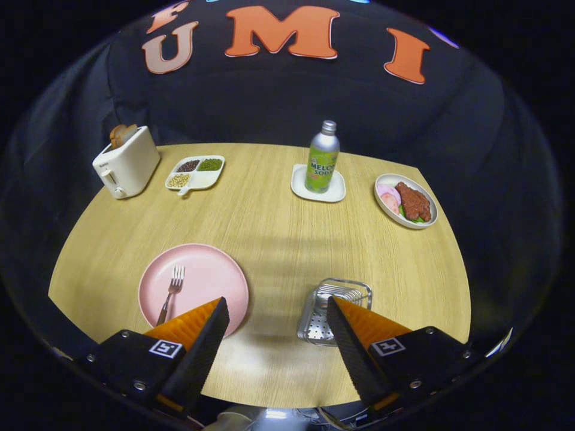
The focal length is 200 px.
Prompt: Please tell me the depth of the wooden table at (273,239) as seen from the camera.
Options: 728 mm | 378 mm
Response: 378 mm

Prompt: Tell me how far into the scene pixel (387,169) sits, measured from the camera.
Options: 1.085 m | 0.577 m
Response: 0.577 m

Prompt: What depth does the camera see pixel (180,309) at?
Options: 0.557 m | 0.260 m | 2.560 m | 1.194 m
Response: 0.260 m

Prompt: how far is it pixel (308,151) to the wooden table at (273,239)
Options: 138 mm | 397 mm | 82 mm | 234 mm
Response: 397 mm

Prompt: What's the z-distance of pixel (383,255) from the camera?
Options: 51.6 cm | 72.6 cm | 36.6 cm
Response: 36.6 cm

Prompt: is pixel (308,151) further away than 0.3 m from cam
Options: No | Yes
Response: Yes

